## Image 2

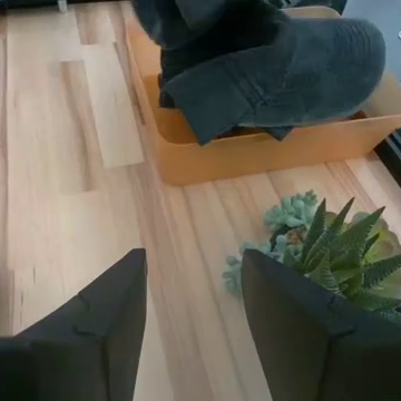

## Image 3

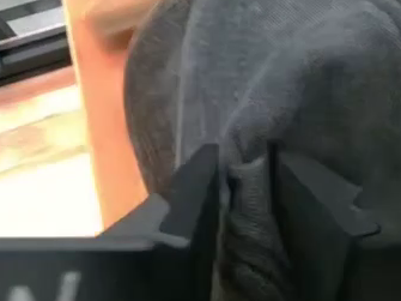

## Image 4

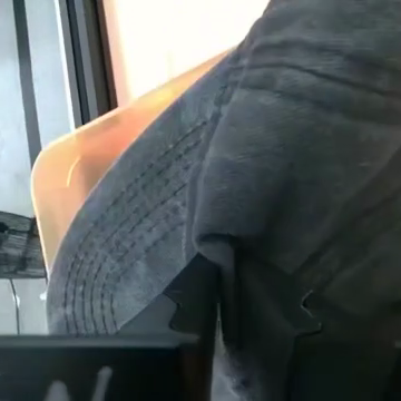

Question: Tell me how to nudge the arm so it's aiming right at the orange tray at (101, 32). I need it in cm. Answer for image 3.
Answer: 7.6 centimetres left and 1.3 centimetres up.

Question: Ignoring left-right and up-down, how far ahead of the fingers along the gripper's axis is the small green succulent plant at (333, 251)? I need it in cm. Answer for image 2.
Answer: 8.1 centimetres.

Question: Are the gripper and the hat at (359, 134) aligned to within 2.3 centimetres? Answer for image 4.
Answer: No.

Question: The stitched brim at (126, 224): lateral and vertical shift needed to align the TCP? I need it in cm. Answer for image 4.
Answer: 3.3 centimetres left and 0.8 centimetres up.

